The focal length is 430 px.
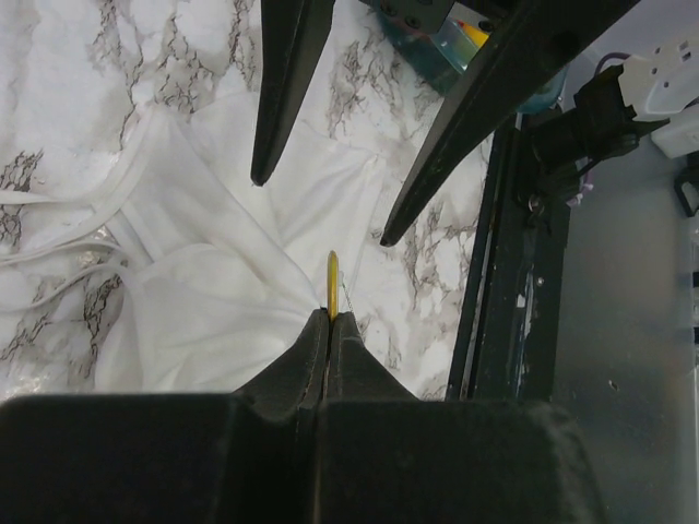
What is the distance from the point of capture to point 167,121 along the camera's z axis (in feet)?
0.955

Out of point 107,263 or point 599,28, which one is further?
point 107,263

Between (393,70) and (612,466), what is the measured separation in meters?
0.552

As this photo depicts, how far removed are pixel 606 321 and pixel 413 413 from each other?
0.663 m

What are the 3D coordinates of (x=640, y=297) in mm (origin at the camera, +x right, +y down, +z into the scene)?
(449, 47, 660)

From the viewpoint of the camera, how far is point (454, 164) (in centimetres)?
13.0

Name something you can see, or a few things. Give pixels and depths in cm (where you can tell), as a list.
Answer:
- brooch [332, 282]
- cloth [208, 295]: 27.9 cm

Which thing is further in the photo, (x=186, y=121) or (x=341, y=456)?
(x=186, y=121)

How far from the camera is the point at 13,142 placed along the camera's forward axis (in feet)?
0.858

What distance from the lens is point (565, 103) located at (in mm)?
649

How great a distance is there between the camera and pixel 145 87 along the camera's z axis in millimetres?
311

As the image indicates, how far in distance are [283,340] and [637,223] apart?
664mm

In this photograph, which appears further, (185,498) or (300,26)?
(300,26)

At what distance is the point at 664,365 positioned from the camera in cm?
66.3

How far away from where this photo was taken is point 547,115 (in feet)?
1.930

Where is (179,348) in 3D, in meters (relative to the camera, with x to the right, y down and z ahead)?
(-0.107, 0.050, 0.263)

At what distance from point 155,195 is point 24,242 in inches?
3.22

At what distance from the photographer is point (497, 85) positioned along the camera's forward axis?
112 mm
